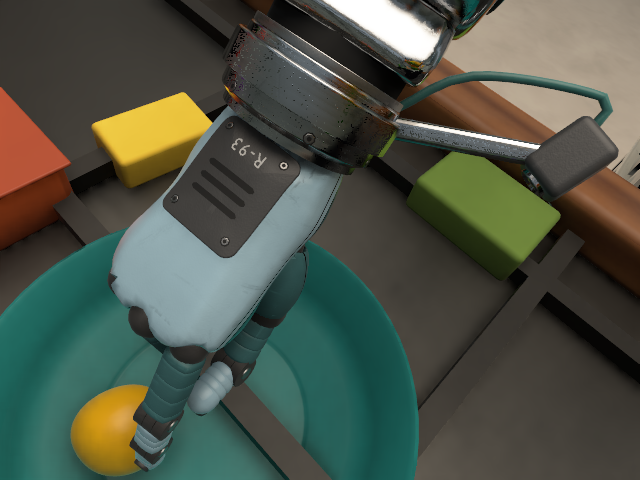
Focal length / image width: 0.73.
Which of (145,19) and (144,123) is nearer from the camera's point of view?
(144,123)

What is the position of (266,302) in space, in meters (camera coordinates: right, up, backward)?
(-0.020, -0.024, -0.178)

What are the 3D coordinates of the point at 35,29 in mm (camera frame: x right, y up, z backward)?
(-268, 198, -443)

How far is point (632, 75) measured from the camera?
6.629 feet

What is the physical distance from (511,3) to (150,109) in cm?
233.8

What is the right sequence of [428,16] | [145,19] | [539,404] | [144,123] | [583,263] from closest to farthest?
[428,16] → [539,404] → [144,123] → [583,263] → [145,19]

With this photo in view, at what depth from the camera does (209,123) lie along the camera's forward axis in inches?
14.53

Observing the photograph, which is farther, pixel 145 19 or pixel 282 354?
pixel 145 19

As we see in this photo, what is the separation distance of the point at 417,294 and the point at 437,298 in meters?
0.015

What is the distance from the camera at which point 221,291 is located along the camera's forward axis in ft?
0.503

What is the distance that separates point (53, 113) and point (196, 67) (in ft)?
0.438

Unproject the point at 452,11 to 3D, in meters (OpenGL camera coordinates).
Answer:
(0.039, 0.068, -0.139)

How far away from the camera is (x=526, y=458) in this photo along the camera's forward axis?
0.964ft

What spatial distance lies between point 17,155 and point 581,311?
0.396m

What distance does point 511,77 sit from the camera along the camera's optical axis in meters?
0.156

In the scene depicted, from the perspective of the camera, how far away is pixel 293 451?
0.839ft

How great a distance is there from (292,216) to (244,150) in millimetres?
27

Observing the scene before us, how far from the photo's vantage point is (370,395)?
10.66 inches

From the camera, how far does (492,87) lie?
1805 millimetres

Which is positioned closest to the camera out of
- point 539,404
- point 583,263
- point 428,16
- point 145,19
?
point 428,16

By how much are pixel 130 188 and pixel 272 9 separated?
250 millimetres

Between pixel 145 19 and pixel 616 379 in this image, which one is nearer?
pixel 616 379

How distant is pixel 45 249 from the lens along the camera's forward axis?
320mm
